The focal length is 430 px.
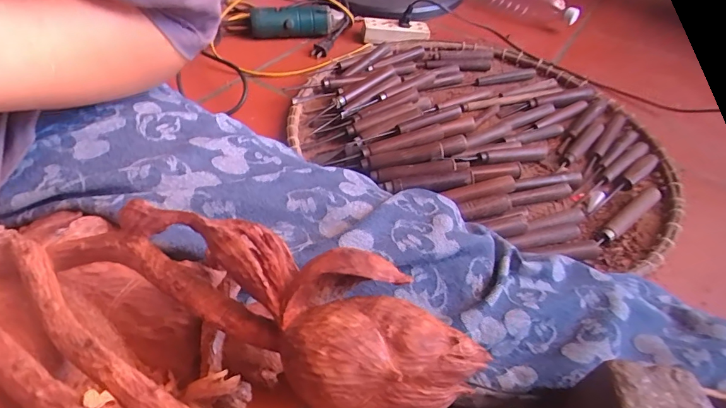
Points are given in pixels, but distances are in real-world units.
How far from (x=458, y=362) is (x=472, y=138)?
506 millimetres

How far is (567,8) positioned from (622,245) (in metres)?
0.516

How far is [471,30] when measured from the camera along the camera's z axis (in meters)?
0.889

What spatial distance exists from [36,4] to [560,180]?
534 millimetres

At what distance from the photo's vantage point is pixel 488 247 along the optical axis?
316 mm

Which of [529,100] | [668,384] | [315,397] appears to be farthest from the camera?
[529,100]

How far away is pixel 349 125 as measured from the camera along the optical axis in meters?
0.581

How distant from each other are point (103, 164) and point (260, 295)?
194mm

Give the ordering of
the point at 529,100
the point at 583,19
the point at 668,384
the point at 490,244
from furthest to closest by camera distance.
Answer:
the point at 583,19 > the point at 529,100 > the point at 490,244 > the point at 668,384

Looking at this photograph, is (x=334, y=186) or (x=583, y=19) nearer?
(x=334, y=186)

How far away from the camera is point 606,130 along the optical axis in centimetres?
58.8

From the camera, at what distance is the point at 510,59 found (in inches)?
29.69

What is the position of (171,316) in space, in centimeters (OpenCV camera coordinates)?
(-8.8, 5.1, 19.4)

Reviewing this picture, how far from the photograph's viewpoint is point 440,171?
20.13 inches

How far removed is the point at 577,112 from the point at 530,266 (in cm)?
36.5

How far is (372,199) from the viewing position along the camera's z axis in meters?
0.311

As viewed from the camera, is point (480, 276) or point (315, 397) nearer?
point (315, 397)

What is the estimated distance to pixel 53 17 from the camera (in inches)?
8.53

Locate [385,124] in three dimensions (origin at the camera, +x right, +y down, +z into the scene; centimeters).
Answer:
(3.0, -10.8, 57.8)

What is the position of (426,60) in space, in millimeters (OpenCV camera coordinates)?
(113, -256, 760)

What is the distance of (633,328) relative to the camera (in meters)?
0.324

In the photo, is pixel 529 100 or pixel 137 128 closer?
pixel 137 128

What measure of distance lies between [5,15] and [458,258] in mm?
283
